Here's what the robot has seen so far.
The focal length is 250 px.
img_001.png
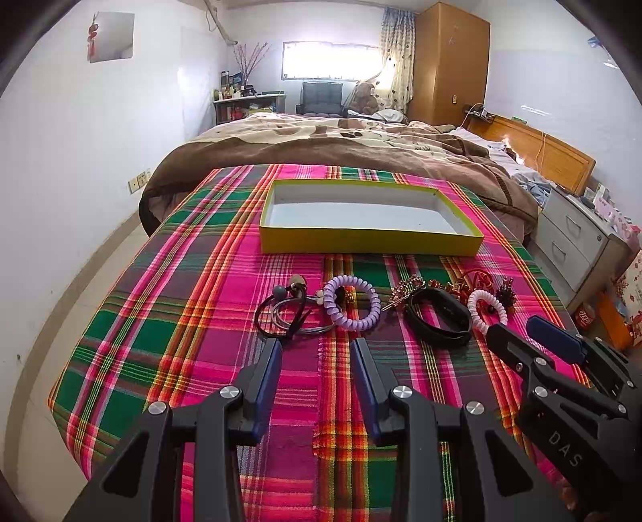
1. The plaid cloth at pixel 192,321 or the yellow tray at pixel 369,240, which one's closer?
The plaid cloth.
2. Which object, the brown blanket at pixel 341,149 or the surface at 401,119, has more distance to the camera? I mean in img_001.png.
The surface at 401,119.
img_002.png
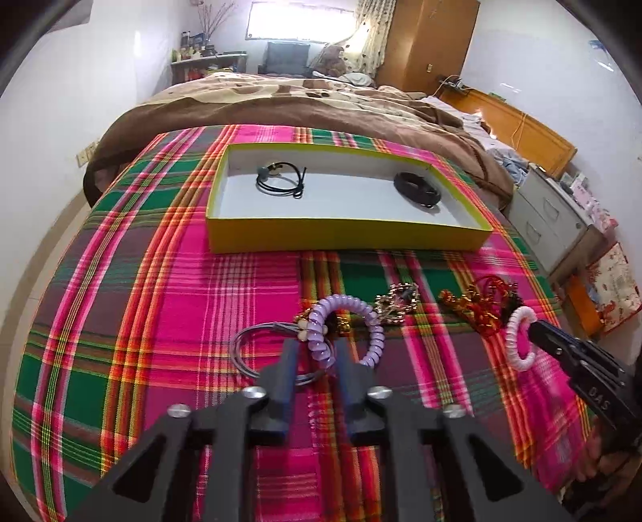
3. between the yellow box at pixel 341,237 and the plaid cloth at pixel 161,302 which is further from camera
The yellow box.
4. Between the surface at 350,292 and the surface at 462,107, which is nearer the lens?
The surface at 350,292.
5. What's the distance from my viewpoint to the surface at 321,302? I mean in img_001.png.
Around 0.206 m.
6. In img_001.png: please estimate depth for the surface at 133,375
Around 0.147 m.
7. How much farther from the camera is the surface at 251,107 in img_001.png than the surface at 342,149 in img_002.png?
1.906 m.
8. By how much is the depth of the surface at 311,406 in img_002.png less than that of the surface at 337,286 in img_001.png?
0.084 m.
